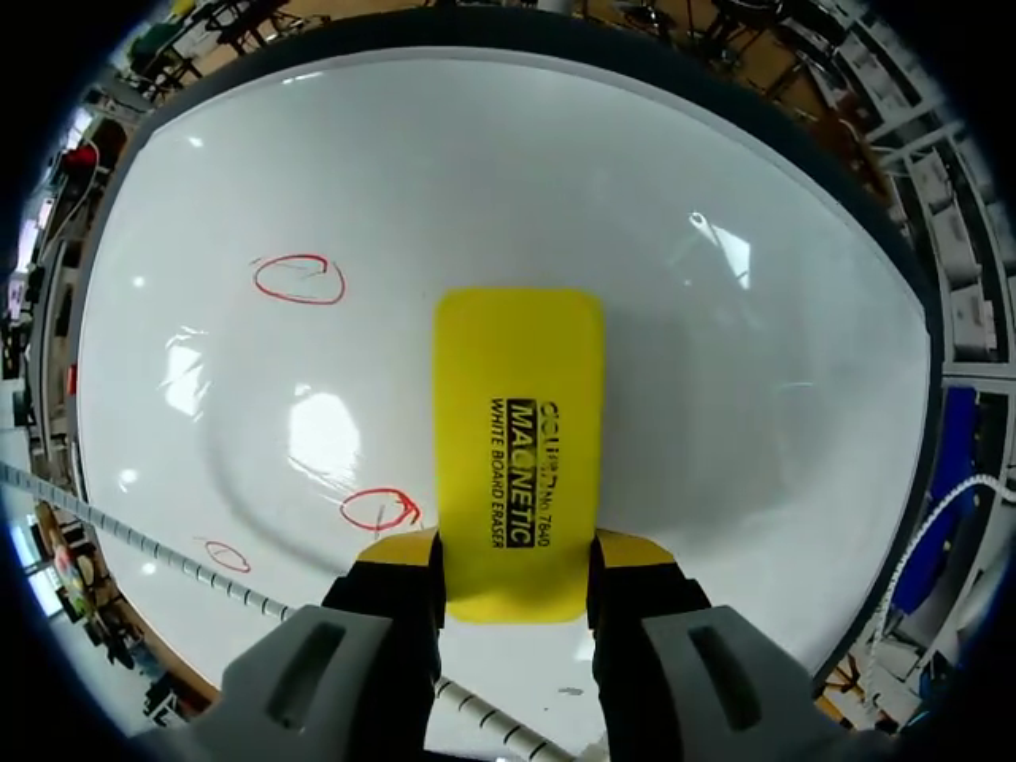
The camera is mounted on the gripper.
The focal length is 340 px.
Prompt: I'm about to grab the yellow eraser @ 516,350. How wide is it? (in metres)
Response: About 0.043 metres.

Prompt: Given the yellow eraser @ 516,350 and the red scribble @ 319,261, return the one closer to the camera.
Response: Should be the yellow eraser.

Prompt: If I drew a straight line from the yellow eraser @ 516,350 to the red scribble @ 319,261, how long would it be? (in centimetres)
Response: It's about 9.8 centimetres.

